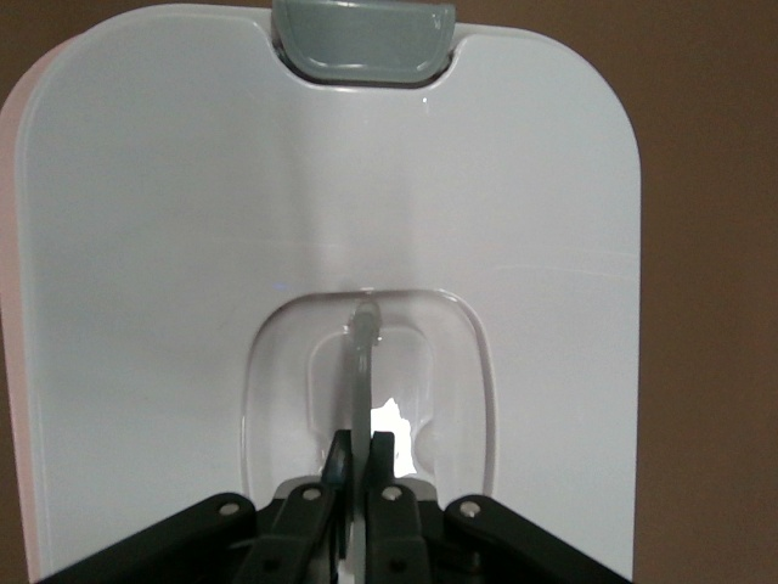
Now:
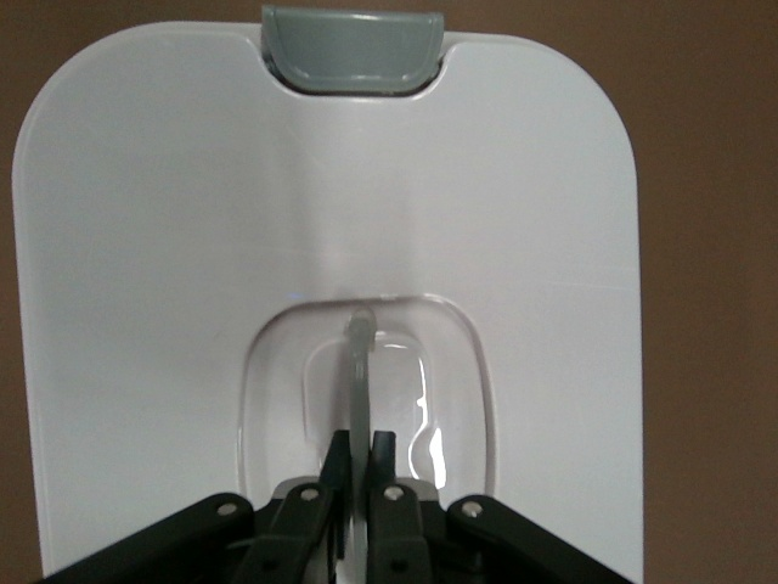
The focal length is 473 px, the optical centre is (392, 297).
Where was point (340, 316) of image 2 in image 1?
[345, 309]
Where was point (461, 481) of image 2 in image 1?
[460, 474]
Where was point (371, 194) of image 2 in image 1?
[378, 186]
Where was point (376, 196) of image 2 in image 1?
[383, 188]
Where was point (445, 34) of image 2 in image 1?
[456, 26]
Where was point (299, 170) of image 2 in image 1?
[306, 160]
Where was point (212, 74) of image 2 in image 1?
[219, 60]
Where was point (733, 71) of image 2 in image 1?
[738, 70]
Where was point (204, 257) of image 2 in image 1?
[208, 246]
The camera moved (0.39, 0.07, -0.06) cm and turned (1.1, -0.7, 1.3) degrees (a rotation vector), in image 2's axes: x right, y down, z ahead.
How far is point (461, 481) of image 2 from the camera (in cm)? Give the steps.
Match in image 1: (460, 474)
Lens distortion: small
Corrected for the turn = (460, 474) rotated by (-1.1, 0.7, -1.3) degrees = (471, 483)
Parallax in x = 471 - 461 = 10 px
Pixels from centre = 471 - 392 = 79 px
Depth = (focal length · move right - pixels from centre · move ahead) / parallax = (473 · 0.39 - 79 · (-0.06)) / 10 = (184.47 - (-4.74)) / 10 = 189.21 / 10 = 18.9 cm
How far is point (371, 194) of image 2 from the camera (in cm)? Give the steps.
Match in image 1: (378, 186)
Lens distortion: small
Corrected for the turn = (378, 186) rotated by (-1.1, 0.7, -1.3) degrees = (381, 196)
Parallax in x = 381 - 371 = 10 px
Pixels from centre = 381 - 392 = -11 px
Depth = (focal length · move right - pixels from centre · move ahead) / parallax = (473 · 0.39 - (-11) · (-0.06)) / 10 = (184.47 - 0.66) / 10 = 183.81 / 10 = 18.4 cm
